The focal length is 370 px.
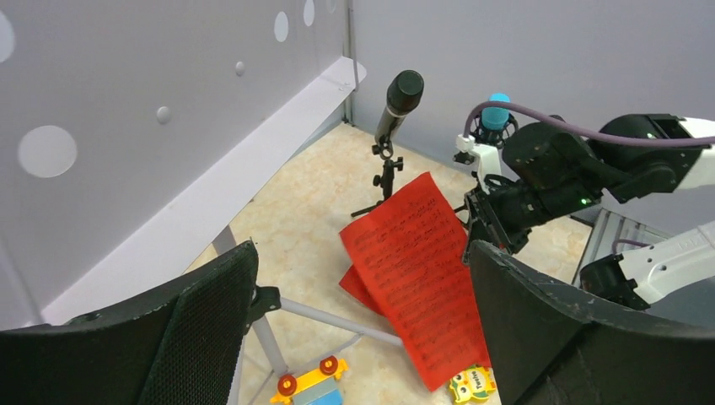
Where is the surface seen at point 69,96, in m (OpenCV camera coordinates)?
(-0.110, -0.040, 0.135)

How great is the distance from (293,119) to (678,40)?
2.205 ft

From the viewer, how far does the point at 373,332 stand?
0.52 meters

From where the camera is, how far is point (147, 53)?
16.1 cm

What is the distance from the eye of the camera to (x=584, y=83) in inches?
27.65

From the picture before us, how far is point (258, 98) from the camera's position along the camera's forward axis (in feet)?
0.82

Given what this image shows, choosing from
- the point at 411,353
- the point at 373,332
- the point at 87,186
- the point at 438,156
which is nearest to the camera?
the point at 87,186

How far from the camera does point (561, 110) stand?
2.481 feet

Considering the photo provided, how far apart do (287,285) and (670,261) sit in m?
0.61

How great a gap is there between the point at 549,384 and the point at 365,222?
0.55 m

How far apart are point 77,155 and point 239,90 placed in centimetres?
10.7

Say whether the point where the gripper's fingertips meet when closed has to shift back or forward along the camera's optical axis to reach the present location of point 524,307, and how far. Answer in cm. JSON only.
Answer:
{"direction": "back", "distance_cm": 5.1}

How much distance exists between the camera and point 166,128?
0.18m

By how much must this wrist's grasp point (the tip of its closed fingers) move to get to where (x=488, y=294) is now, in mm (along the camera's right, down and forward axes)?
(43, 12, -23)

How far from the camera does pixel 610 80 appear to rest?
67.3cm

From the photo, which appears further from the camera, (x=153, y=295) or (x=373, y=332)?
(x=373, y=332)

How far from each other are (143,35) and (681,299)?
35.95 inches

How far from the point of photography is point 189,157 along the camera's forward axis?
20.4cm

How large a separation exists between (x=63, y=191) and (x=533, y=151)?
0.39 meters

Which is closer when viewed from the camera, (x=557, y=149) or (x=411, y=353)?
(x=557, y=149)

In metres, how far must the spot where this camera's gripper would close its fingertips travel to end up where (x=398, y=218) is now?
0.46

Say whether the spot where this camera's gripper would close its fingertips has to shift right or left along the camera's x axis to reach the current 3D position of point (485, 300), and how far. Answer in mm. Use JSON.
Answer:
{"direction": "right", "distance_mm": 43}

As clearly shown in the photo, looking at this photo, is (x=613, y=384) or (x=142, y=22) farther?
(x=142, y=22)

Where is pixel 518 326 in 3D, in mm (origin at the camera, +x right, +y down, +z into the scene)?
(44, 35, 102)

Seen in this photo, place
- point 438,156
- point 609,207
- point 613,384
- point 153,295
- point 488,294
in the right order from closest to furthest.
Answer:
point 613,384, point 153,295, point 488,294, point 609,207, point 438,156

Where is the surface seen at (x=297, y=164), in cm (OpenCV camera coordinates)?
(-17.3, -9.8, 95.1)

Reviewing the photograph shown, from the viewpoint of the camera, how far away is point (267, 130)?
0.860 ft
